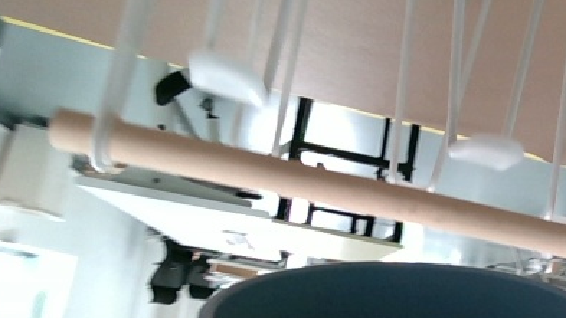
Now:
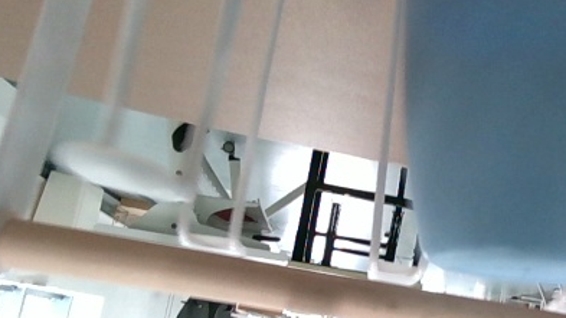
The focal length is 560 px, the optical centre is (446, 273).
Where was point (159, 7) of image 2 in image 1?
out of view
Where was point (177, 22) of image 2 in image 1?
out of view
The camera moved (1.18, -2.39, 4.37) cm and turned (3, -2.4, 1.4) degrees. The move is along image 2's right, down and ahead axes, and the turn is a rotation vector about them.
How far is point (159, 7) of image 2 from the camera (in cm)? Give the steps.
Same point in image 1: out of view, so can't triangulate
Estimated depth ~ 32.8 cm
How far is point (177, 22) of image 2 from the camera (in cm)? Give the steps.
Same point in image 1: out of view, so can't triangulate
Estimated depth ~ 34.1 cm
